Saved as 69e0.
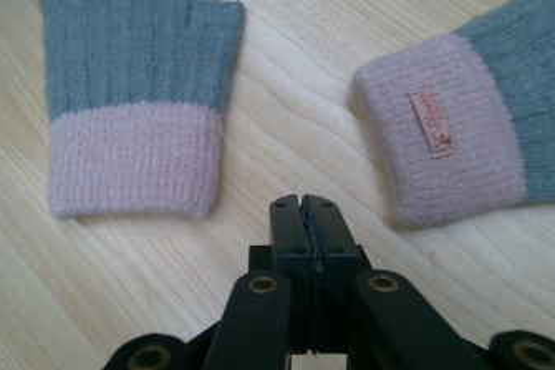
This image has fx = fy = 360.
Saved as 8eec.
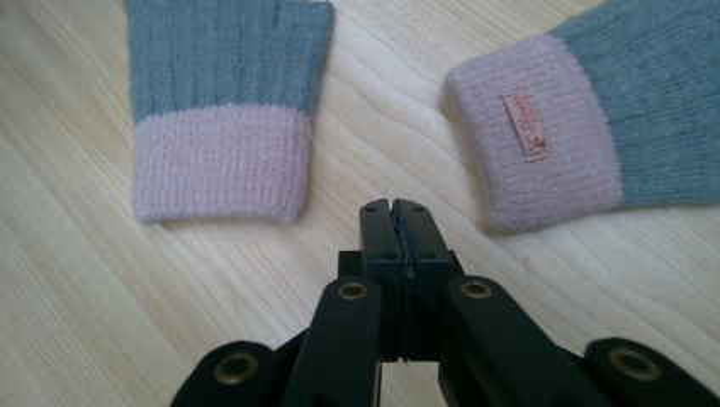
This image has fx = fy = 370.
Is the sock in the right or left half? right
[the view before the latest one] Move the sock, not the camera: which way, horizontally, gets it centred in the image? left
